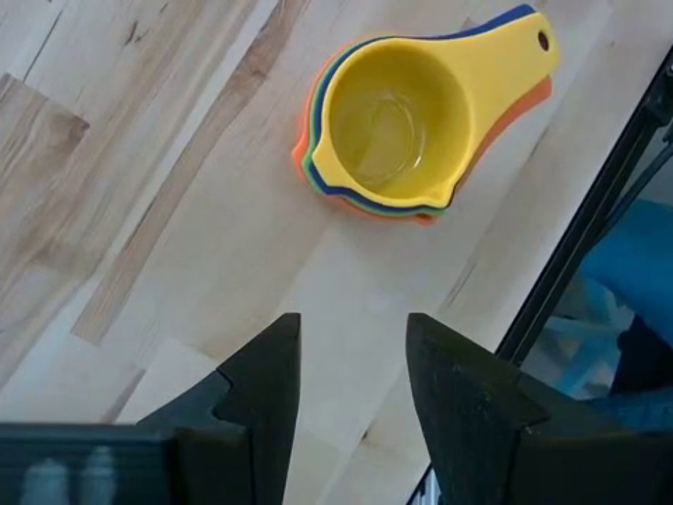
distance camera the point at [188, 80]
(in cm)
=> Depth: 23.3 centimetres.
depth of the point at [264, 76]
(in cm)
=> 24.4 centimetres, roughly.
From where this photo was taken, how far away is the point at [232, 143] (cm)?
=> Depth: 24.2 centimetres.
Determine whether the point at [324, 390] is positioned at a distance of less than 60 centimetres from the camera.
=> yes
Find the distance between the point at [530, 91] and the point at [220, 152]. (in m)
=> I'd say 0.159 metres.
